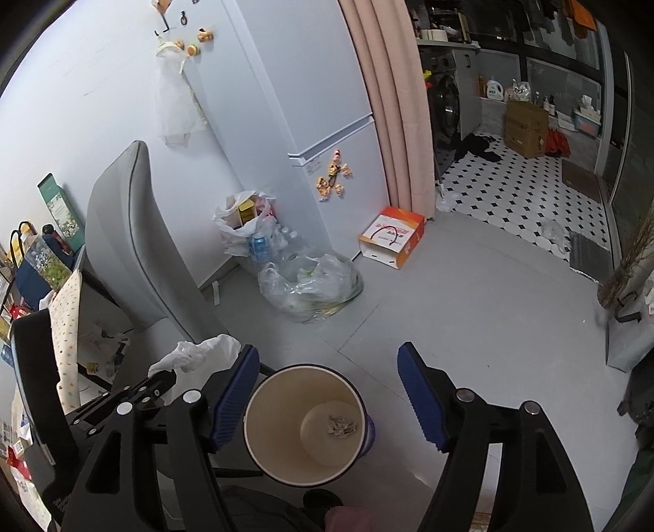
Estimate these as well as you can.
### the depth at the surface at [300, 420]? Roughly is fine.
60 centimetres.

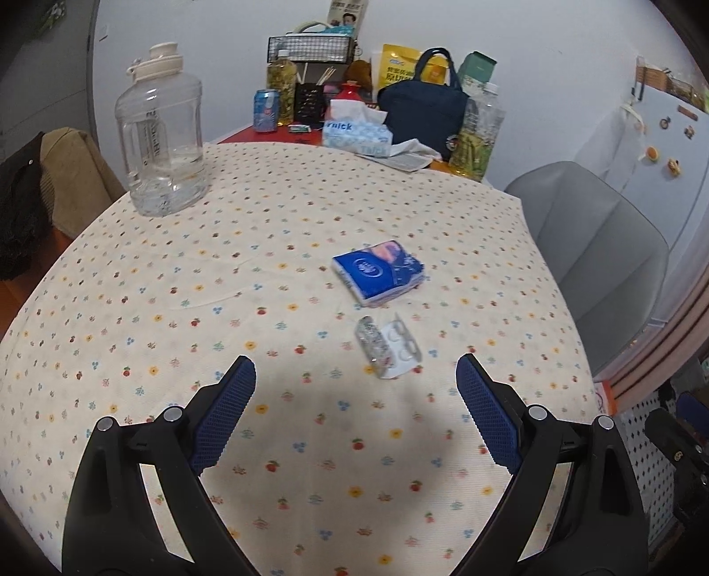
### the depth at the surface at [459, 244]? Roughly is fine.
33 centimetres.

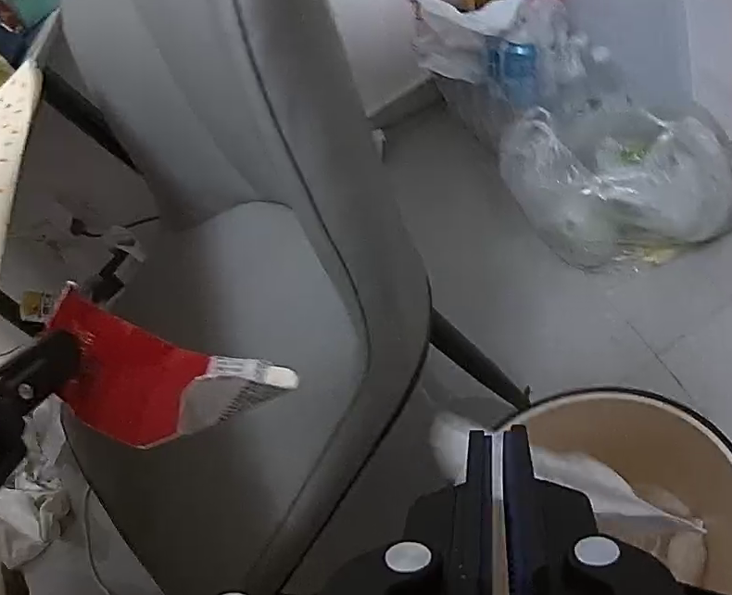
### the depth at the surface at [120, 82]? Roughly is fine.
58 centimetres.

